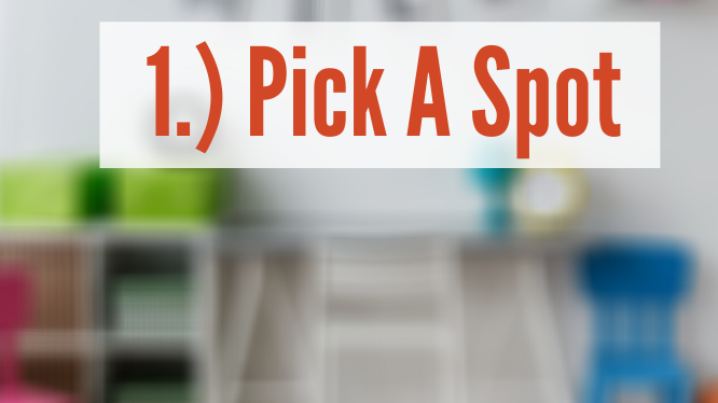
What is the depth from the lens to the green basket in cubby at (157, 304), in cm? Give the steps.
Edge pixels: (112, 304), (192, 304)
True size parallel to the image plane ~ 24.2 cm
Size in the image = 192 - 112 = 80 px
Focal length ~ 1160 px
Depth = focal length * true size / size in the image = 1160 * 24.2 / 80 = 350.9 cm
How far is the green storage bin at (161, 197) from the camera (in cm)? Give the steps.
Edge pixels: (114, 194), (219, 194)
True size parallel to the image plane ~ 32.2 cm
Size in the image = 219 - 114 = 105 px
Depth = focal length * true size / size in the image = 1160 * 32.2 / 105 = 355.7 cm
